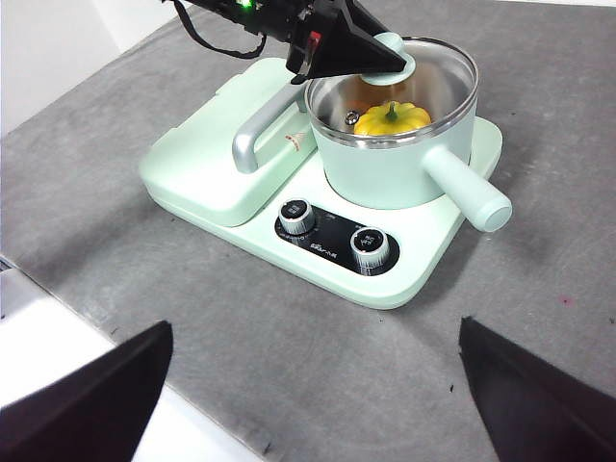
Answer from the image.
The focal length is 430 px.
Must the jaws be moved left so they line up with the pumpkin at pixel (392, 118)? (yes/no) no
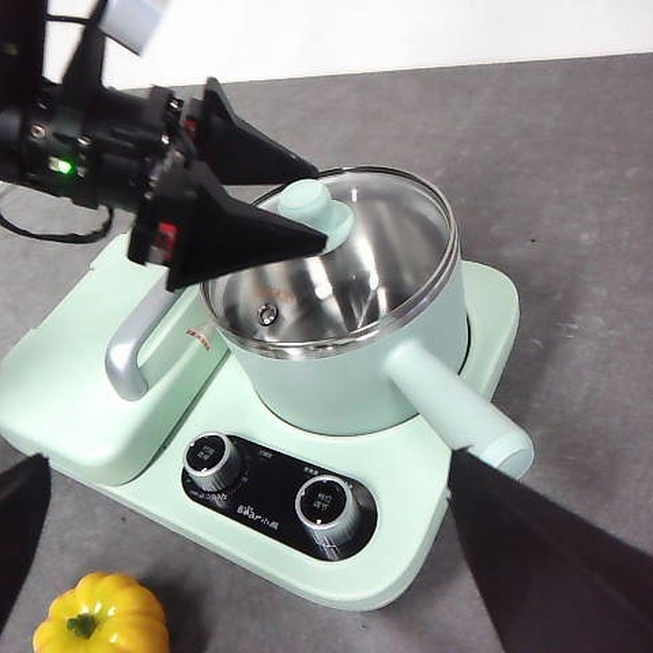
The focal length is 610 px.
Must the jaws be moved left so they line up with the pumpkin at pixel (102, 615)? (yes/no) yes
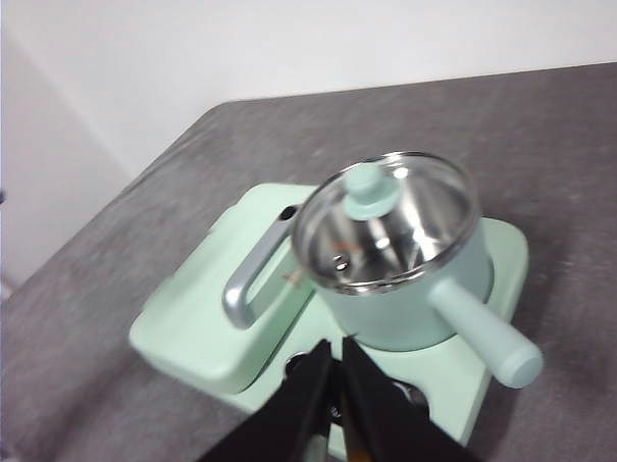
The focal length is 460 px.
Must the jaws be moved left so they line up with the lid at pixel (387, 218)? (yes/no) no
